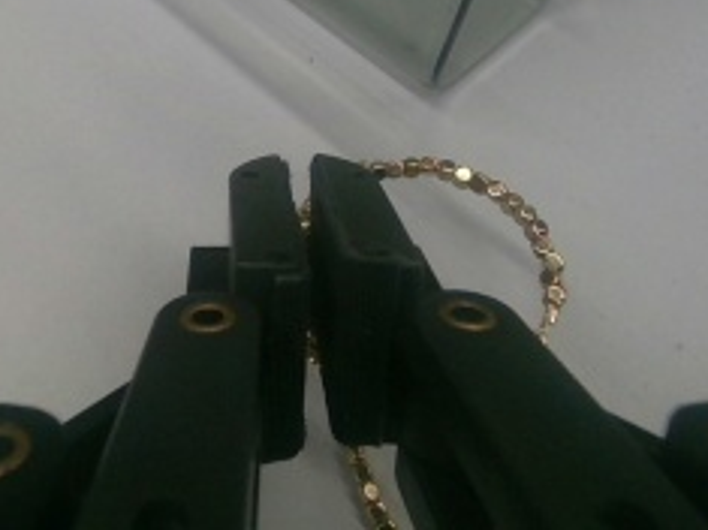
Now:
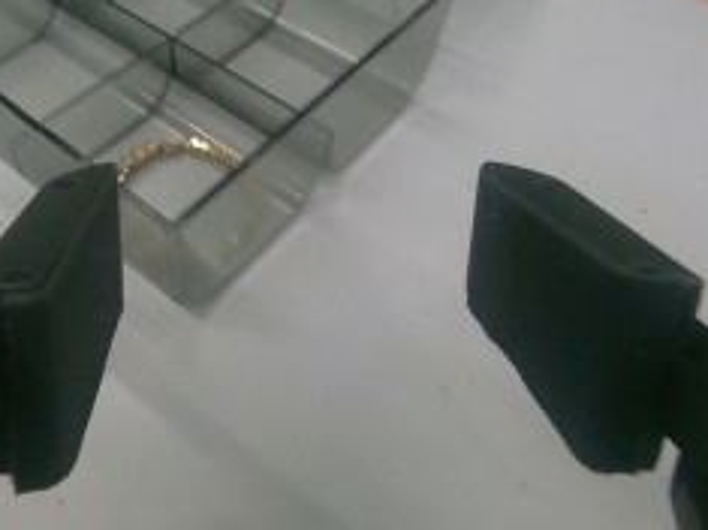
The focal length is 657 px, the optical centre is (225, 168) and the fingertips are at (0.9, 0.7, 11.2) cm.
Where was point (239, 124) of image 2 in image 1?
out of view
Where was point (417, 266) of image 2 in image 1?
[682, 78]
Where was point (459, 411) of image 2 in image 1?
out of view
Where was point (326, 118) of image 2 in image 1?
out of view
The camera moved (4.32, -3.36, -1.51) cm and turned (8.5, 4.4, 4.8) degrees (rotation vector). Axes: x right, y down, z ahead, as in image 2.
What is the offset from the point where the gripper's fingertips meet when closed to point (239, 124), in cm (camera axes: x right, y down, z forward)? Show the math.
Match in image 1: out of view, so can't triangulate
Depth ≈ 20.6 cm
Right of the camera = (x − centre x) × depth / focal length = (239 − 225) × 20.6 / 657 = 0.4 cm
Down from the camera = (y − centre y) × depth / focal length = (124 − 168) × 20.6 / 657 = -1.4 cm
Offset = (right, down, depth) − fingertips = (0.4, -1.4, 20.6) − (0.9, 0.7, 11.2) = (-0.5, -2.1, 9.4) cm
Between the fingers? no
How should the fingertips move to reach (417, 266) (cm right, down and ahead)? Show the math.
Match in image 1: (682, 78)
Lens distortion: small
Corrected for the turn = (682, 78) rotated by (-8.5, -4.4, -4.8) degrees = (601, 144)
Parallax in x = 601 − 417 = 184 px
Pixels from centre = 601 − 225 = 376 px
Depth = (focal length × move right − pixels from centre × move ahead) / parallax = (657 × 4.32 − 376 × (-1.51)) / 184 = (2838.24 − (-567.76)) / 184 = 3406 / 184 = 18.5 cm
Right of the camera = (x − centre x) × depth / focal length = (417 − 225) × 18.5 / 657 = 5.4 cm
Down from the camera = (y − centre y) × depth / focal length = (266 − 168) × 18.5 / 657 = 2.8 cm
Offset = (right, down, depth) − fingertips = (5.4, 2.8, 18.5) − (0.9, 0.7, 11.2) = (4.5, 2.1, 7.3) cm
Between the fingers? no
